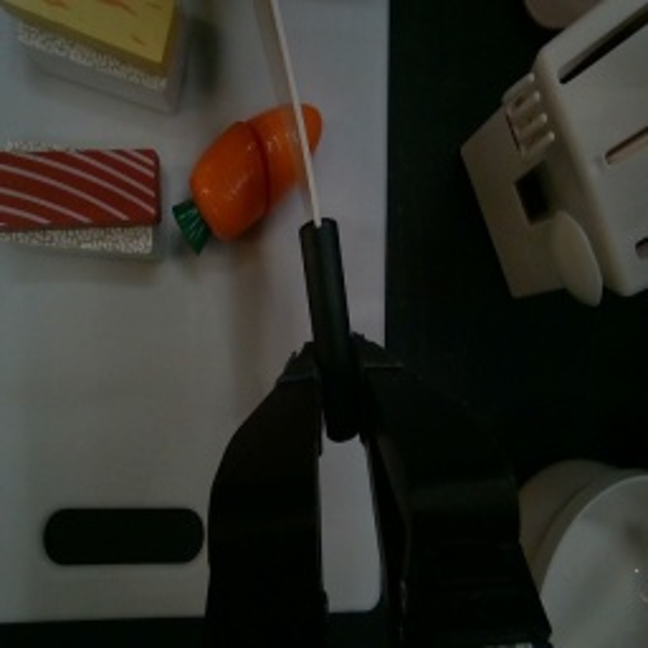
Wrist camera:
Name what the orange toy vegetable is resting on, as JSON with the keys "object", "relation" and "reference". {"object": "orange toy vegetable", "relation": "on", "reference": "white cutting board"}
How far from the knife at [325, 284] is the white cutting board at [153, 380]? 14 centimeters
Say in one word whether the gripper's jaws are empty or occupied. Occupied
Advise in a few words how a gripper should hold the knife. Firmly by its black handle
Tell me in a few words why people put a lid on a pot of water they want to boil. To trap heat and boil faster
